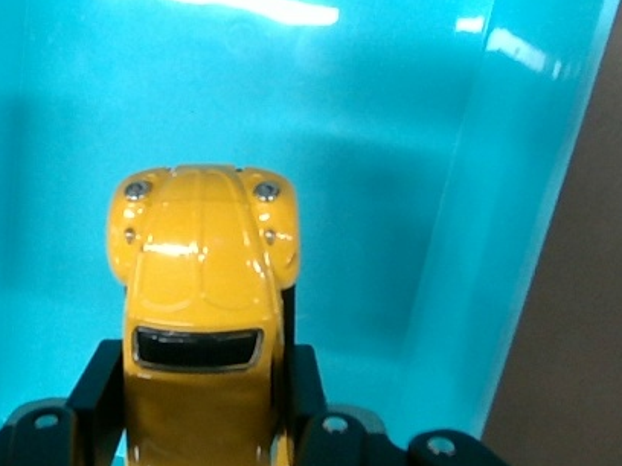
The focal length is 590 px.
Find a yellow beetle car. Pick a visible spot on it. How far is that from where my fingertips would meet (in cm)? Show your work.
Where the fingertips would meet: at (205, 397), depth ≈ 16.4 cm
Yellow beetle car: at (201, 235), depth ≈ 13.5 cm
Ahead = object depth - fingertip depth = 13.5 - 16.4 = -2.9 cm
Right of the fingertips ≈ 0.1 cm
Down from the fingertips ≈ -4.8 cm
Straight-line distance = √(ahead² + right² + down²) = √((-2.9)² + 0.1² + (-4.8)²) = 5.6 cm
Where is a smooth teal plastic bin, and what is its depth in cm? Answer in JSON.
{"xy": [93, 0], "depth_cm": 28.8}
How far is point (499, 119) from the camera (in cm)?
23.3
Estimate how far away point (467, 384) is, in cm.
21.8
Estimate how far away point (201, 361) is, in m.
0.130
